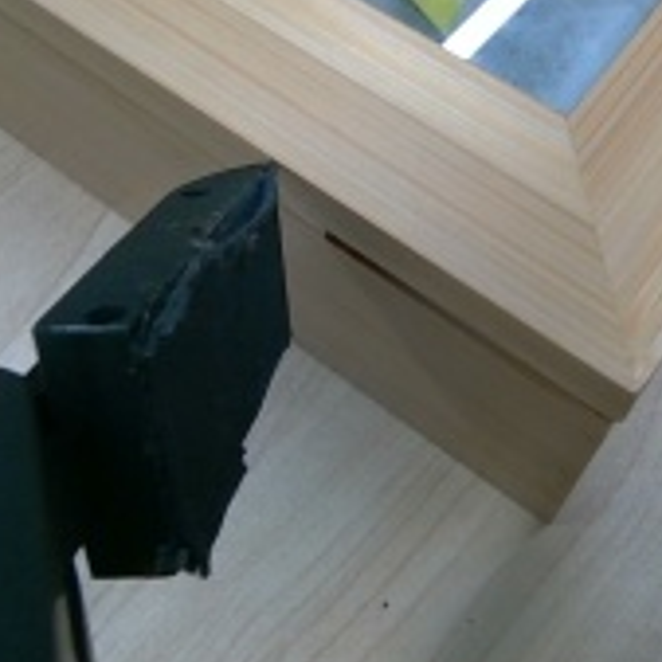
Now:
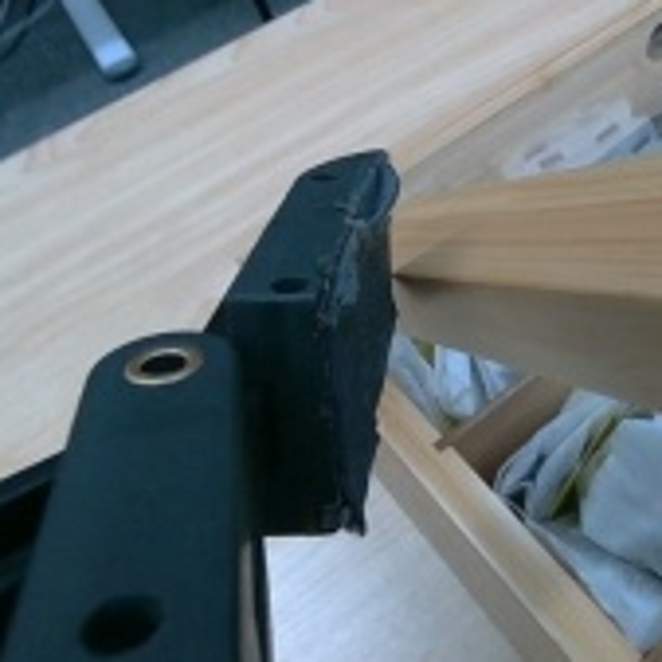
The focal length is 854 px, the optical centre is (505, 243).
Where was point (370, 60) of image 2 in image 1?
out of view
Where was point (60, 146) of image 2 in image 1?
out of view
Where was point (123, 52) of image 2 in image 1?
out of view
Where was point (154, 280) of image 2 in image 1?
out of view
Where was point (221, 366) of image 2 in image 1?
on the gripper
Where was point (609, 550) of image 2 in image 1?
out of view
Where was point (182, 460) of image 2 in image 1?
on the gripper
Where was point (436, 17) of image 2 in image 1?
out of view
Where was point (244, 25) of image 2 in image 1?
out of view
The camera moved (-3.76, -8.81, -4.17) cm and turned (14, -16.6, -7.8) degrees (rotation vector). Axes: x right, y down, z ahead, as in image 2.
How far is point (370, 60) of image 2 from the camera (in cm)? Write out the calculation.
In image 1: out of view, so can't triangulate
Estimated depth ≈ 45.1 cm
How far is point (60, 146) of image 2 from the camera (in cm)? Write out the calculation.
In image 1: out of view, so can't triangulate
Estimated depth ≈ 43.6 cm
